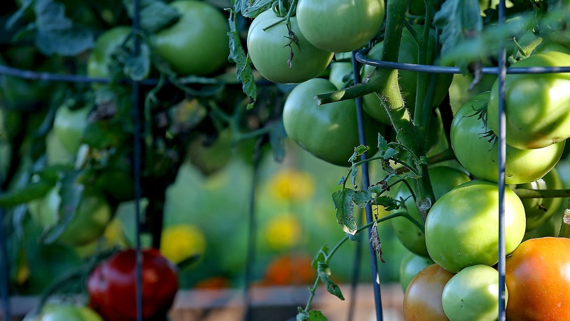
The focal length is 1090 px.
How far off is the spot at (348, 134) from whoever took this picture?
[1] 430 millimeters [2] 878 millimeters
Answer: [2] 878 millimeters
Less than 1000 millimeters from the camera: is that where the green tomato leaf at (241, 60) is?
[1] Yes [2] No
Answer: [1] Yes
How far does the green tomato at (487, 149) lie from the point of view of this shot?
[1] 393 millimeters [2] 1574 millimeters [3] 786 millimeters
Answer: [3] 786 millimeters
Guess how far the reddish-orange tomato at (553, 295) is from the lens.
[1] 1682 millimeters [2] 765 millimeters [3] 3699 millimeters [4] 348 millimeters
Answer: [2] 765 millimeters
